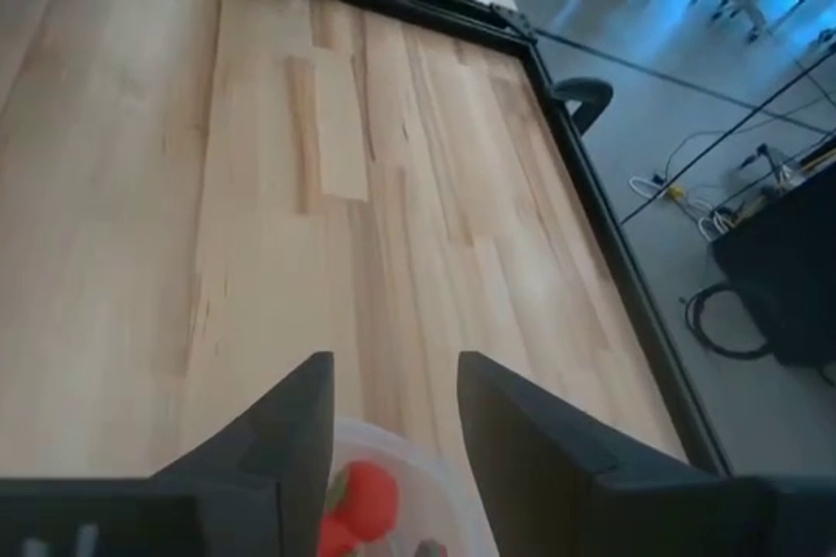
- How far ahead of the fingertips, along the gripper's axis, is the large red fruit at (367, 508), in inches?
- 4.1 in
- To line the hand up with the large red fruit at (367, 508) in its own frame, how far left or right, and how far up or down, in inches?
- left 0.2 in, then down 5.6 in
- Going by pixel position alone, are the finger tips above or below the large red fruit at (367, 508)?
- above
